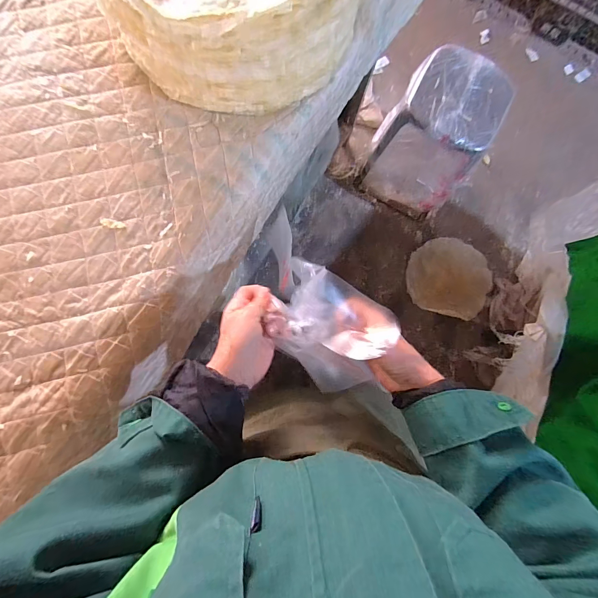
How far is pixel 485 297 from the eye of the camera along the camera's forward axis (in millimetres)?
1440

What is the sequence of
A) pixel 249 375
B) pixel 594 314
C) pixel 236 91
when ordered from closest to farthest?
pixel 249 375 < pixel 236 91 < pixel 594 314

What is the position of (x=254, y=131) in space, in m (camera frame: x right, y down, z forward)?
(-0.071, -0.268, 0.523)

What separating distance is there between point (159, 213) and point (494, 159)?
1.616 metres

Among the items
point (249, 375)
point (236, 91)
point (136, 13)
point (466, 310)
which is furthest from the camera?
point (466, 310)

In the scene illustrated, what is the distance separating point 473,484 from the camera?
30.1 cm

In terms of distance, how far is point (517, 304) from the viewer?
1339 mm

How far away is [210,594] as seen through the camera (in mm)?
144

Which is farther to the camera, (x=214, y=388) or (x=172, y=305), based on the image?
(x=172, y=305)

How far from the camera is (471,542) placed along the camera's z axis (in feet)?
0.573

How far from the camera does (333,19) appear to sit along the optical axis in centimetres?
44.9

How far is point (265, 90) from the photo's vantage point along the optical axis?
497mm

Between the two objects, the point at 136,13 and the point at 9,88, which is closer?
the point at 136,13

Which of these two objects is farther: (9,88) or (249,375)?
(9,88)

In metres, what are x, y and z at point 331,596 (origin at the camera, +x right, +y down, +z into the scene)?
(0.014, 0.124, 0.136)

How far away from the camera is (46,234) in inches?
19.48

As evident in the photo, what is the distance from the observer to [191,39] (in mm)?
421

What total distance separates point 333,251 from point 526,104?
1.205m

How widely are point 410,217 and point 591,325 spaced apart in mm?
932

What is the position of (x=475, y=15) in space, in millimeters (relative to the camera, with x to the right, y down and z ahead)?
(816, -1309, 1509)

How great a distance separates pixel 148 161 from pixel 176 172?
0.161 ft

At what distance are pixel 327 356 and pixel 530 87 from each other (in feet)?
6.257

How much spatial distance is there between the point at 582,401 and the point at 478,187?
3.799ft
